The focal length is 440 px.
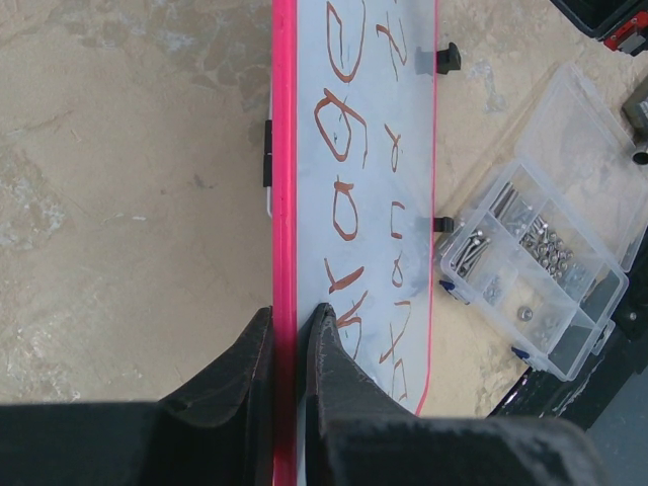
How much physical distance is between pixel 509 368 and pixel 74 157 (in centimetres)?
45.2

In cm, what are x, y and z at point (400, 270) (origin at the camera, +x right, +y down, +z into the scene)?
(4.8, 1.8, 27.5)

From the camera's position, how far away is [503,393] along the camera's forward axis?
0.461m

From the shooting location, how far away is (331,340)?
114 mm

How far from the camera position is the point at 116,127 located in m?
0.319

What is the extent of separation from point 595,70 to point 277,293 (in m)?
0.517

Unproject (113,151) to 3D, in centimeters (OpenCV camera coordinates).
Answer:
(-15.6, -6.8, 31.9)

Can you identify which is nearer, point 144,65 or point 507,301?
point 144,65

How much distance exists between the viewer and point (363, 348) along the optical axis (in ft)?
0.656

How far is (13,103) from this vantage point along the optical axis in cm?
29.6

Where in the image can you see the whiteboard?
(414, 152)

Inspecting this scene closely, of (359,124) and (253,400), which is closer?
(253,400)

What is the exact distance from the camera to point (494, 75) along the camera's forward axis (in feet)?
1.421

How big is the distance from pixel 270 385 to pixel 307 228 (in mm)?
50

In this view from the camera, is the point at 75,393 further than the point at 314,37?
Yes

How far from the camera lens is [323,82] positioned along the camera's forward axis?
145 mm

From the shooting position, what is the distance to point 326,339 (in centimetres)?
11.4

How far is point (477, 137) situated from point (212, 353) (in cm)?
32.1
